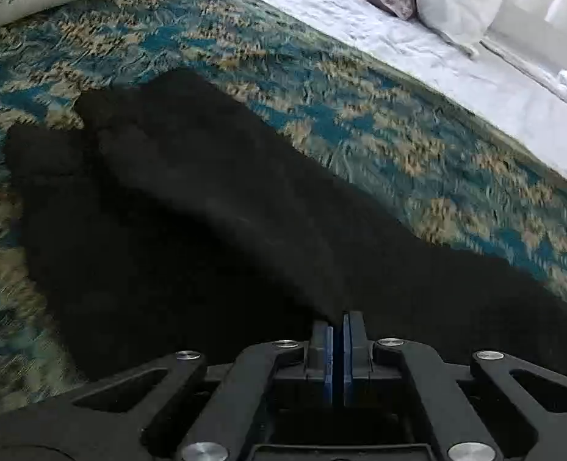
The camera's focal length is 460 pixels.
Between the point at (286, 457) and the point at (325, 106), which is at greater depth?
It would be the point at (325, 106).
Between the point at (337, 92) and the point at (25, 247), which is at greater depth?
It would be the point at (337, 92).
Between the point at (444, 35) and the teal patterned bedspread at (404, 132), which is at greater depth?
It would be the point at (444, 35).
Between the point at (443, 156) and the point at (49, 456), which is at greater depth?
It would be the point at (443, 156).
How long would a straight line from the teal patterned bedspread at (404, 132) to the point at (286, 457) be?
Close to 472 millimeters.
